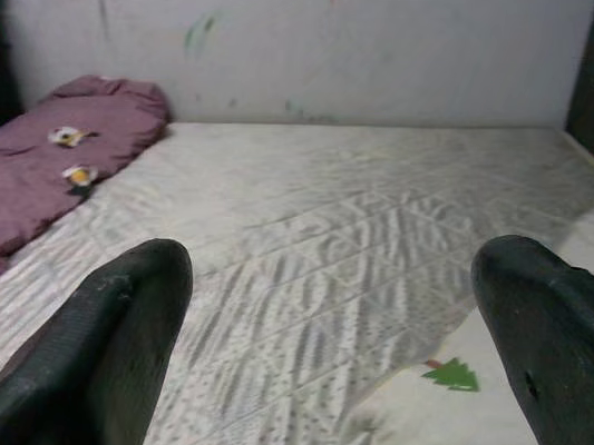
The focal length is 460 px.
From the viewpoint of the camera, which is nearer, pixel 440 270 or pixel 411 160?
pixel 440 270

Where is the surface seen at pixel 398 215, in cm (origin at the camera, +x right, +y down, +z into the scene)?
(20.1, -1.4, 90.4)

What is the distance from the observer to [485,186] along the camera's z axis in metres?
1.000

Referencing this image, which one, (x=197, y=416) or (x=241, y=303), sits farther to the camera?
(x=241, y=303)

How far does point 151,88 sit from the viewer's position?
1441 mm

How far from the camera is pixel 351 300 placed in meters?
0.685

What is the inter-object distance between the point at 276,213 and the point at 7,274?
49.4 cm

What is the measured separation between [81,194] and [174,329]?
3.475ft

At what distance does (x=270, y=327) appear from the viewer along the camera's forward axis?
644mm

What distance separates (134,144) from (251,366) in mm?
878

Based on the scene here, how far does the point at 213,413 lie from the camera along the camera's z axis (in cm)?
52.2

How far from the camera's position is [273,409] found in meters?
0.523

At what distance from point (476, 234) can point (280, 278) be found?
376 mm

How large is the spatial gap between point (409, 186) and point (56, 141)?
968 mm

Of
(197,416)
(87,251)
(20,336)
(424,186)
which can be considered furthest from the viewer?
(424,186)

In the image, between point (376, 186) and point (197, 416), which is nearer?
point (197, 416)

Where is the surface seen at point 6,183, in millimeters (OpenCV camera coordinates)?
(-676, -92, 1074)

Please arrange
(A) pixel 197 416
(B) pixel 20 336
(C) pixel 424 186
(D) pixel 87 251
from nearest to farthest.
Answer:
1. (A) pixel 197 416
2. (B) pixel 20 336
3. (D) pixel 87 251
4. (C) pixel 424 186

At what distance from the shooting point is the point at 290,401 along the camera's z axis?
53.3 cm

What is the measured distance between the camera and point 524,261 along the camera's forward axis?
0.275 feet

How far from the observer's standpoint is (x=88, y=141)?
128.0 centimetres

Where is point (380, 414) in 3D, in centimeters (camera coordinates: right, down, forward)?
(7.3, 16.9, 39.5)

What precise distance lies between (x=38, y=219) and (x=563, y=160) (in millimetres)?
1191
